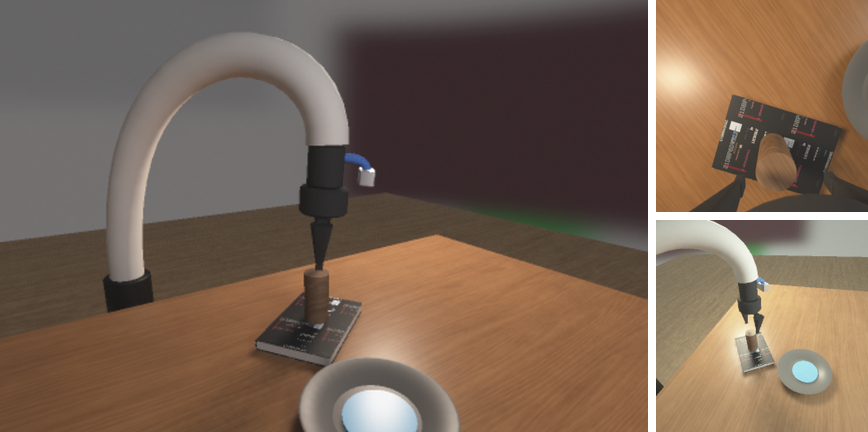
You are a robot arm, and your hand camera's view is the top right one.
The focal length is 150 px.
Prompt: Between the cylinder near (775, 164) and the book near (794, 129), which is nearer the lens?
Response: The cylinder, I think.

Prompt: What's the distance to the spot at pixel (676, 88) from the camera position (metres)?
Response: Its depth is about 0.246 m.

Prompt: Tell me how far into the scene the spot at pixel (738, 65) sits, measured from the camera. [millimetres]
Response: About 241 mm.

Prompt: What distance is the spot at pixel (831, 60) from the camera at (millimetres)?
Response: The camera is 235 mm from the spot at pixel (831, 60).

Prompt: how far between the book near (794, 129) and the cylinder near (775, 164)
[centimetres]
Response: The distance is about 9.2 cm.

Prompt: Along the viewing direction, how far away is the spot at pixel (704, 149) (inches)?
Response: That's 9.8 in.

